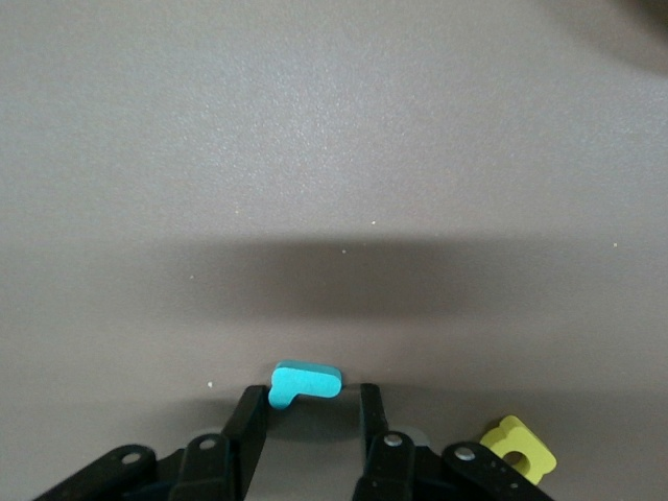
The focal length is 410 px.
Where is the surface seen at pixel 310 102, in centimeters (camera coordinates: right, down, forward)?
(-0.9, -5.3, 14.0)

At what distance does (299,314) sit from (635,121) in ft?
0.457

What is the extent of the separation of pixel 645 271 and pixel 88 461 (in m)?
0.226

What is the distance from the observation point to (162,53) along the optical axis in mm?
138

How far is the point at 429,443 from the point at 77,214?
0.514 feet

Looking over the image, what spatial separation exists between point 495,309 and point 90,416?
0.160 m

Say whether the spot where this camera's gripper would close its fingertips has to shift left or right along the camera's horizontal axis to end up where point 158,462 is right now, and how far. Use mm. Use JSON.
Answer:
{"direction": "left", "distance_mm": 40}

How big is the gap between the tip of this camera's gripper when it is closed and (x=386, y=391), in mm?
32

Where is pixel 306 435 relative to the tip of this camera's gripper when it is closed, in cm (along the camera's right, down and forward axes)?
(-0.2, 0.8, -0.8)

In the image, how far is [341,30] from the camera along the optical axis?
0.137 meters

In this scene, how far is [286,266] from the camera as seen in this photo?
14.8 cm

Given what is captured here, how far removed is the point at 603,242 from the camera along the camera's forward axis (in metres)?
0.149

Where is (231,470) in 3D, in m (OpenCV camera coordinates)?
(-0.029, 0.058, 0.109)

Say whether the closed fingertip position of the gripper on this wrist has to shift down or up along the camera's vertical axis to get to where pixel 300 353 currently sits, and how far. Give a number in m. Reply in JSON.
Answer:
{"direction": "up", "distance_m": 0.025}

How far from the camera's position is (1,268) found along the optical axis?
146mm

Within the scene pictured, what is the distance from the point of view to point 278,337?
15.1cm

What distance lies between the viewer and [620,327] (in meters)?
0.153

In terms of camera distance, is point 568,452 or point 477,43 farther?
point 568,452

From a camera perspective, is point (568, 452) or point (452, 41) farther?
point (568, 452)

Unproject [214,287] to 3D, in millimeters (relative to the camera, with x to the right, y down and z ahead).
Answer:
(-45, 12, 148)

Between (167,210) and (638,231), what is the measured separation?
17.2 centimetres

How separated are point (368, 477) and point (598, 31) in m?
0.160

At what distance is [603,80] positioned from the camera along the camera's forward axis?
14.1cm

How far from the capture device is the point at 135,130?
5.54 inches
